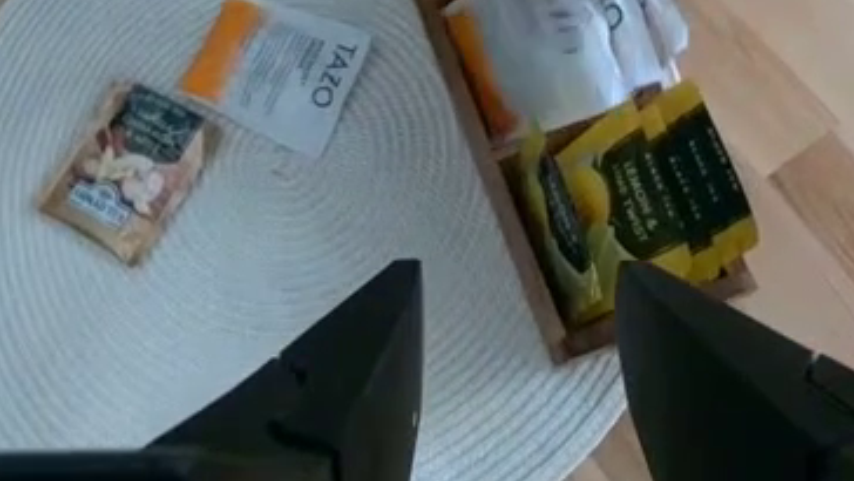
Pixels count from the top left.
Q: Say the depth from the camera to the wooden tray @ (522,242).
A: 30.8 centimetres
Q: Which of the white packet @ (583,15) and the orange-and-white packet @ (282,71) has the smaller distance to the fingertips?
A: The white packet
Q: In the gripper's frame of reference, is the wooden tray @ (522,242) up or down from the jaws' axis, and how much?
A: 8.3 centimetres down
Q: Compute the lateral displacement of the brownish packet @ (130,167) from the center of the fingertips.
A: 16.7 centimetres to the left
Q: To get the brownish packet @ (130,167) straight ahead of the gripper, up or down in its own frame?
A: Down
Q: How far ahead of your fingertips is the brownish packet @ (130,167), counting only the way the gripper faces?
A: 24.2 centimetres
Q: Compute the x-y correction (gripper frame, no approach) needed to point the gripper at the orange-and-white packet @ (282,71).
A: 9.6 centimetres to the left, 3.3 centimetres down
